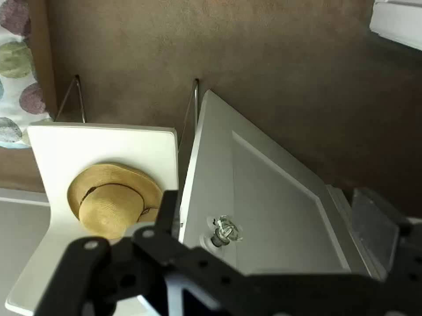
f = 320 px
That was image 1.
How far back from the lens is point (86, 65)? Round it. about 1.3m
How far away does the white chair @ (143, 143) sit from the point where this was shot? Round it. about 0.9m
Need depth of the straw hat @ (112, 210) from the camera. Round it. about 0.9m
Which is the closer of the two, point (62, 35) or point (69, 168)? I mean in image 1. point (69, 168)
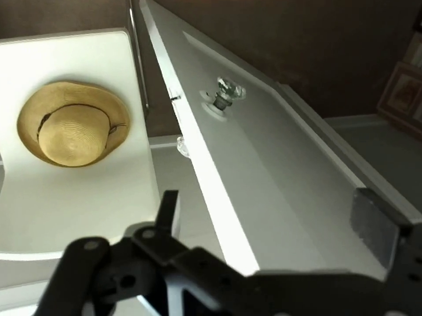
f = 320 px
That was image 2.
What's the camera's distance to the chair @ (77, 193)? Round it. about 0.9m
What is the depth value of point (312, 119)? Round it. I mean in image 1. about 1.4m
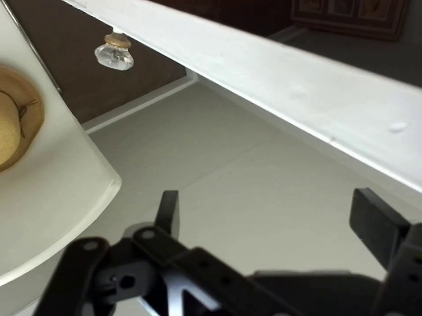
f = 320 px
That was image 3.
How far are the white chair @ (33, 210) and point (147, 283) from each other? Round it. about 0.7m
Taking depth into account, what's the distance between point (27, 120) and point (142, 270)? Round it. about 0.8m
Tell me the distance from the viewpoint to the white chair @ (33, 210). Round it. about 0.7m
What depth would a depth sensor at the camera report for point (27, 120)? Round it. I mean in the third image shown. about 0.8m
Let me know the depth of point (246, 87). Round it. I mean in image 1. about 1.3m
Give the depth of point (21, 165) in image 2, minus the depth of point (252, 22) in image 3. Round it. -0.7m
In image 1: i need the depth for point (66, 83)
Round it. about 1.3m
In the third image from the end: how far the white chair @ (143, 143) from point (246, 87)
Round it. about 0.6m
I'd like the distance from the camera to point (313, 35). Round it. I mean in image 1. about 1.2m
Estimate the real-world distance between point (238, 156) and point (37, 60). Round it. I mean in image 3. about 0.7m
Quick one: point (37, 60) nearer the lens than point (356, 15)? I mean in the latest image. yes
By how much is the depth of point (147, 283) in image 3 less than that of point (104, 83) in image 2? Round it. 0.8m
